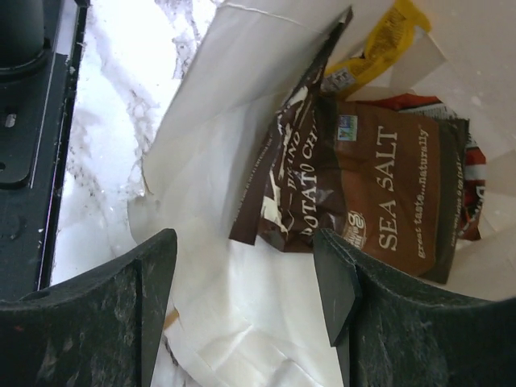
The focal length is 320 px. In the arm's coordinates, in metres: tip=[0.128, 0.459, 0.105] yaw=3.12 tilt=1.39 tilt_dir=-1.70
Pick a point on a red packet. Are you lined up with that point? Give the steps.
Red packet: pixel (472, 181)
Where the gripper would land if it went straight down: (187, 272)
Gap right in the image ≈ 0.254 m
Gap up in the image ≈ 0.100 m
Image right, in the arm's axes = (cos(yaw), sin(yaw)) = (cos(3.12), sin(3.12)) = (-1.000, 0.022)
Image up, in the arm's axes = (-sin(yaw), cos(yaw)) = (-0.022, -1.000)
Move = gap right × image right + gap up × image up = 0.254 × (-1.000, 0.022) + 0.100 × (-0.022, -1.000) = (-0.256, -0.094) m
New position = tip + move = (0.128, 0.459) + (-0.256, -0.094) = (-0.128, 0.365) m
Length of the move = √((-0.256)² + (-0.094)²) = 0.273 m
Lined up (within 0.02 m)? 0.273 ≥ 0.02, so no
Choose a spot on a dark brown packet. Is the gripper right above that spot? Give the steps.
Dark brown packet: pixel (362, 193)
Where the gripper would land if it went straight down: (187, 272)
Gap right in the image ≈ 0.146 m
Gap up in the image ≈ 0.081 m
Image right, in the arm's axes = (cos(yaw), sin(yaw)) = (cos(3.12), sin(3.12)) = (-1.000, 0.022)
Image up, in the arm's axes = (-sin(yaw), cos(yaw)) = (-0.022, -1.000)
Move = gap right × image right + gap up × image up = 0.146 × (-1.000, 0.022) + 0.081 × (-0.022, -1.000) = (-0.148, -0.078) m
New position = tip + move = (0.128, 0.459) + (-0.148, -0.078) = (-0.020, 0.381) m
Length of the move = √((-0.148)² + (-0.078)²) = 0.167 m
Lined up (within 0.02 m)? 0.167 ≥ 0.02, so no
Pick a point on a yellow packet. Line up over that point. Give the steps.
Yellow packet: pixel (379, 44)
Where the gripper would land if it went straight down: (187, 272)
Gap right in the image ≈ 0.130 m
Gap up in the image ≈ 0.201 m
Image right, in the arm's axes = (cos(yaw), sin(yaw)) = (cos(3.12), sin(3.12)) = (-1.000, 0.022)
Image up, in the arm's axes = (-sin(yaw), cos(yaw)) = (-0.022, -1.000)
Move = gap right × image right + gap up × image up = 0.130 × (-1.000, 0.022) + 0.201 × (-0.022, -1.000) = (-0.134, -0.198) m
New position = tip + move = (0.128, 0.459) + (-0.134, -0.198) = (-0.006, 0.261) m
Length of the move = √((-0.134)² + (-0.198)²) = 0.239 m
Lined up before moving (within 0.02 m)? 0.239 ≥ 0.02, so no
